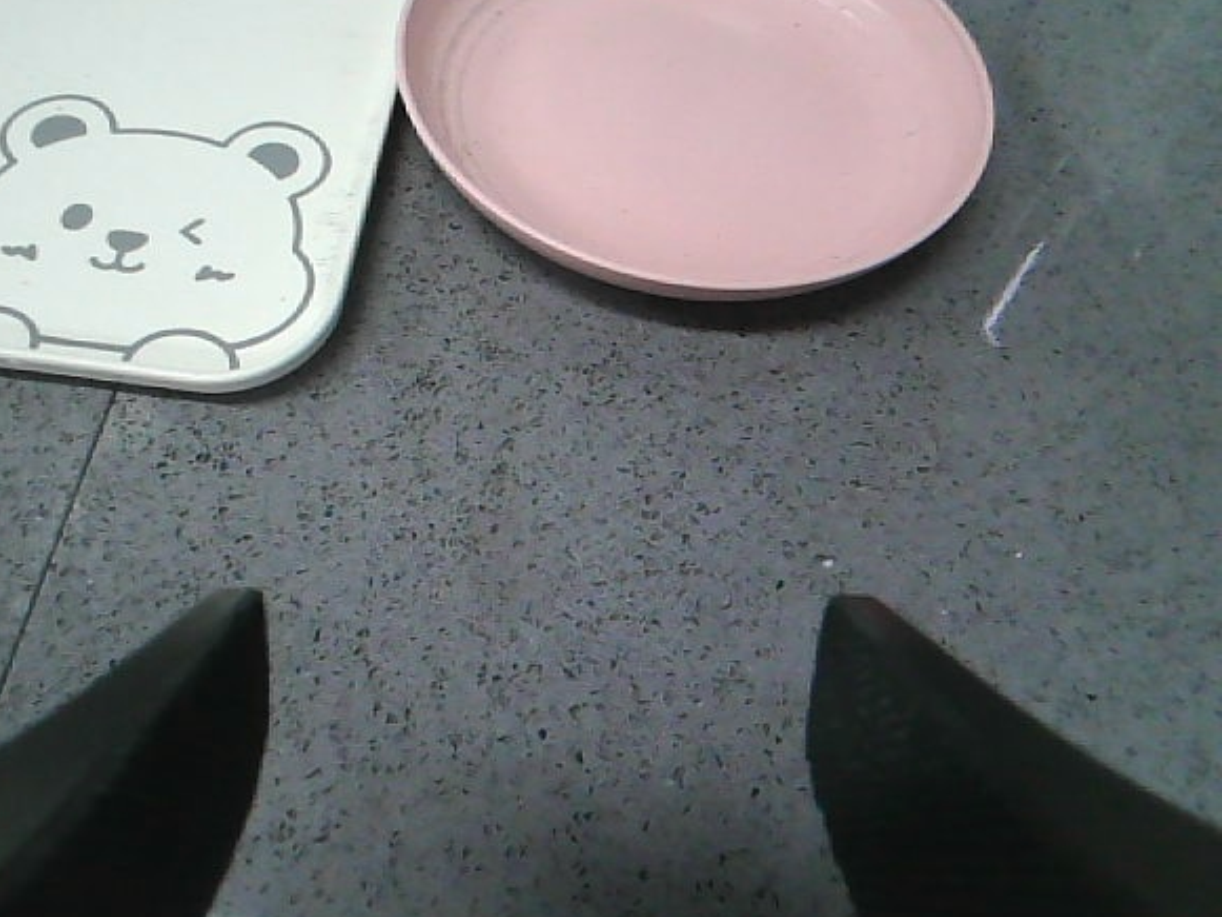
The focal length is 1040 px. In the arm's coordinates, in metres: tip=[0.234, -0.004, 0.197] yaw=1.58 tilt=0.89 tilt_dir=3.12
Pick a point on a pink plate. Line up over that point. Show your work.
Pink plate: pixel (697, 116)
Where the gripper would land: (511, 836)
Gap right in the image ≈ 0.059 m
Gap up in the image ≈ 0.237 m
Image right, in the arm's axes = (cos(yaw), sin(yaw)) = (cos(1.58), sin(1.58)) = (-0.009, 1.000)
Image up, in the arm's axes = (-sin(yaw), cos(yaw)) = (-1.000, -0.009)
Move = gap right × image right + gap up × image up = 0.059 × (-0.009, 1.000) + 0.237 × (-1.000, -0.009) = (-0.238, 0.057) m
Target = tip + move = (0.234, -0.004) + (-0.238, 0.057) = (-0.004, 0.053) m
Distance to move = √((-0.238)² + 0.057²) = 0.245 m
Lined up before moving (within 0.02 m)? 0.245 ≥ 0.02, so no
